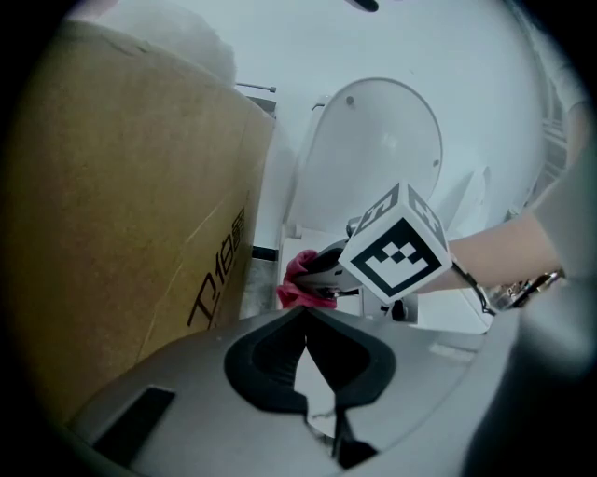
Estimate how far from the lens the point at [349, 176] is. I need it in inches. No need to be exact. 11
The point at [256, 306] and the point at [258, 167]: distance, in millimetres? 575
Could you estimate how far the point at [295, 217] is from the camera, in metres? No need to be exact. 0.34
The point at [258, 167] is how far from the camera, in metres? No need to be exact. 0.37
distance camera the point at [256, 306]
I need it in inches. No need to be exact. 24
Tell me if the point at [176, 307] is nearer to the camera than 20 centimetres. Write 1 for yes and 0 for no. 1
